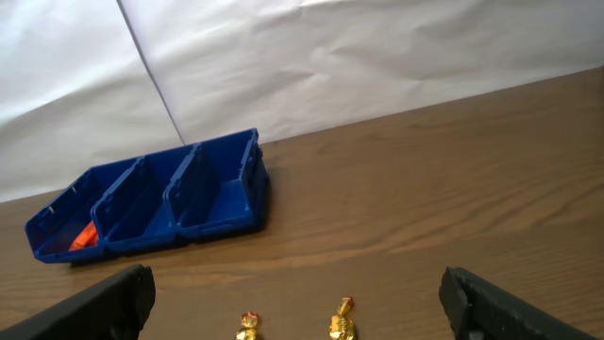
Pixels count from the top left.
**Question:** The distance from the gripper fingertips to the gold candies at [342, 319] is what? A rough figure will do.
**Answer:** It measures 7 inches.

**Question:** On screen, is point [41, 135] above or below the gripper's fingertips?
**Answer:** Point [41, 135] appears above the gripper's fingertips in the image.

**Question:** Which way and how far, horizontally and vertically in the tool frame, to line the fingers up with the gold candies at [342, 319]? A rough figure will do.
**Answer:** Move 1 inch to the right and 6 inches down.

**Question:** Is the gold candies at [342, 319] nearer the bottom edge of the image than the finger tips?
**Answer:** Yes.

